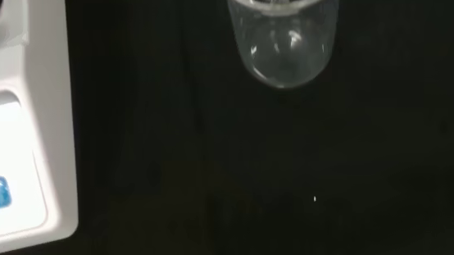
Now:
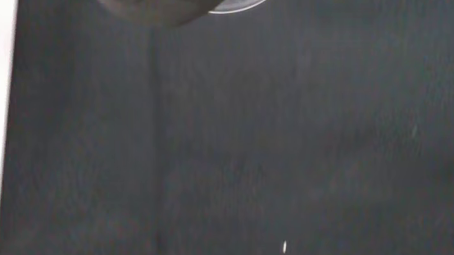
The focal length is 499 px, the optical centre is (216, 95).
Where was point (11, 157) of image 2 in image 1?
[80, 155]
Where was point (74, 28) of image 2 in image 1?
[117, 43]
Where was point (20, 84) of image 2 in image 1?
[78, 94]
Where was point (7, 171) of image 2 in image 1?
[80, 167]
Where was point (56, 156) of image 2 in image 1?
[117, 151]
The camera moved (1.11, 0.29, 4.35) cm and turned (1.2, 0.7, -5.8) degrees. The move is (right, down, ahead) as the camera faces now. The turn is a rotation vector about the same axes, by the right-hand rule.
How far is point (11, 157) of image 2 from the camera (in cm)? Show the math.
Same point in image 1: (80, 155)
Lens distortion: small
Without the rotation = (80, 155) rotated by (-1.2, -0.7, 5.8) degrees = (67, 151)
Shift in x = 67 − 11 = 56 px
Pixels from centre = 67 − 216 = -149 px
Depth = (focal length × move right − pixels from centre × move ahead) / shift = (499 × 1.11 − (-149) × 4.35) / 56 = (553.89 − (-648.15)) / 56 = 1202.04 / 56 = 21.5 cm
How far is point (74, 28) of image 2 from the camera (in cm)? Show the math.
Same point in image 1: (117, 43)
Lens distortion: small
Without the rotation = (117, 43) rotated by (-1.2, -0.7, 5.8) degrees = (116, 43)
Shift in x = 116 − 74 = 42 px
Pixels from centre = 116 − 216 = -100 px
Depth = (focal length × move right − pixels from centre × move ahead) / shift = (499 × 1.11 − (-100) × 4.35) / 42 = (553.89 − (-435)) / 42 = 988.89 / 42 = 23.5 cm
